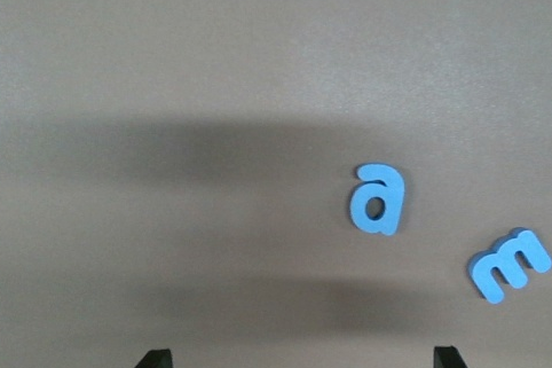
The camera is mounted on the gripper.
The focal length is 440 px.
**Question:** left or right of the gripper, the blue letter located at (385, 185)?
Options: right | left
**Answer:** right

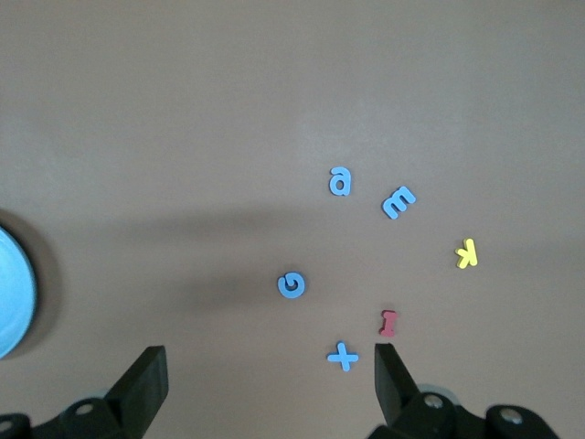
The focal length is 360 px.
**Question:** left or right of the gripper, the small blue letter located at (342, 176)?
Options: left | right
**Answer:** right

